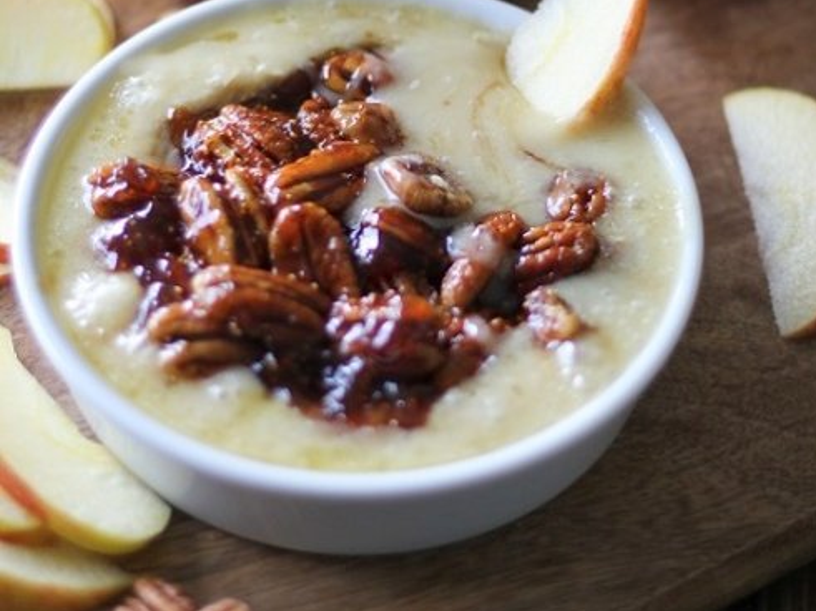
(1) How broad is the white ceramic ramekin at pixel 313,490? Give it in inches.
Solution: Roughly 4.6 in.
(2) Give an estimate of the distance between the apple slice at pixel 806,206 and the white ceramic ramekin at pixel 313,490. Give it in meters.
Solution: Roughly 0.144 m.
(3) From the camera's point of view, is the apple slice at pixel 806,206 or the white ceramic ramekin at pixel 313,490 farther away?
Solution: The apple slice.
